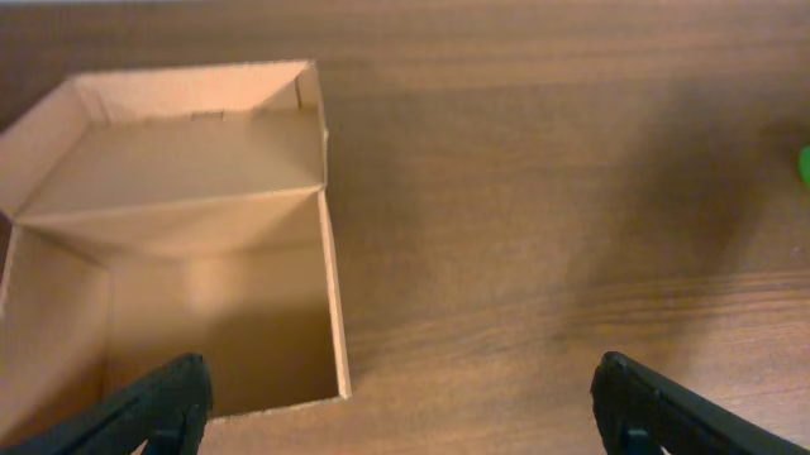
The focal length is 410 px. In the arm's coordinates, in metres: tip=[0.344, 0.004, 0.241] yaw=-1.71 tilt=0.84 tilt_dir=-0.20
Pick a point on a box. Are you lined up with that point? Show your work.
Box: at (170, 257)
Going straight down, the gripper lands at: (382, 387)
Gap right in the picture ~ -0.184 m
Gap up in the picture ~ 0.101 m
Picture right, in the arm's axes = (cos(yaw), sin(yaw)) = (cos(-1.71), sin(-1.71)) = (-0.139, -0.990)
Picture up, in the arm's axes = (-sin(yaw), cos(yaw)) = (0.990, -0.139)
Move = gap right * picture right + gap up * picture up = -0.184 * (-0.139, -0.990) + 0.101 * (0.990, -0.139) = (0.126, 0.168) m
New position = tip + move = (0.344, 0.004) + (0.126, 0.168) = (0.470, 0.172) m
Length of the move = sqrt(0.126**2 + 0.168**2) = 0.210 m
Lined up (within 0.02 m)? 0.210 >= 0.02, so no
